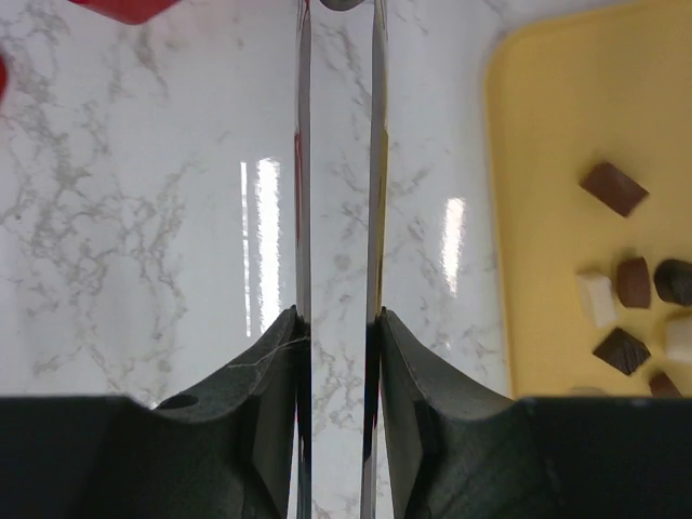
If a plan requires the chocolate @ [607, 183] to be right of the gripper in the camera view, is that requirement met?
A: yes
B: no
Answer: A: yes
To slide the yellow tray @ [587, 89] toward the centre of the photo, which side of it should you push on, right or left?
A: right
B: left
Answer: A: right
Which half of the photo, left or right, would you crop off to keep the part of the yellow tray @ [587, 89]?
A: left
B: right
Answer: A: left
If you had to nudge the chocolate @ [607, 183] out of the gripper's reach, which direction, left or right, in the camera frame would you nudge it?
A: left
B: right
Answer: B: right
